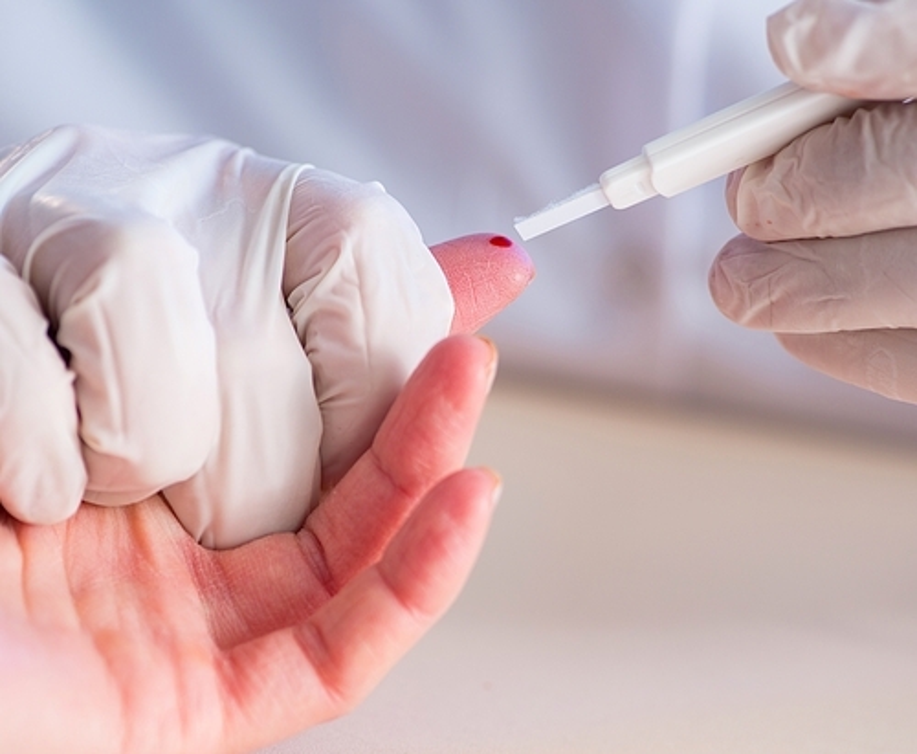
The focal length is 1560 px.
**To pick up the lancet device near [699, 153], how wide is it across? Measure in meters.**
Approximately 0.010 m.

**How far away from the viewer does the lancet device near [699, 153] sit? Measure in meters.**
It's roughly 0.265 m from the lens.

